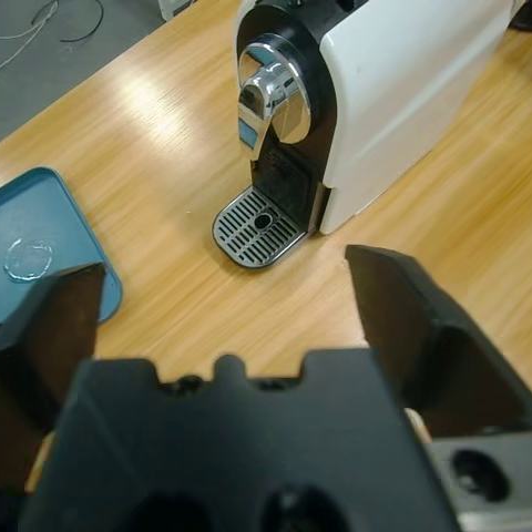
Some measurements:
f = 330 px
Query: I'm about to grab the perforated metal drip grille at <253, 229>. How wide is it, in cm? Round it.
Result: Around 8 cm across.
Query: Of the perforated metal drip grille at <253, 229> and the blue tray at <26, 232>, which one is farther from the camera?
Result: The blue tray is more distant.
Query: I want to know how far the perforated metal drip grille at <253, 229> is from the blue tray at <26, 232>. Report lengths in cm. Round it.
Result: I get 29 cm.
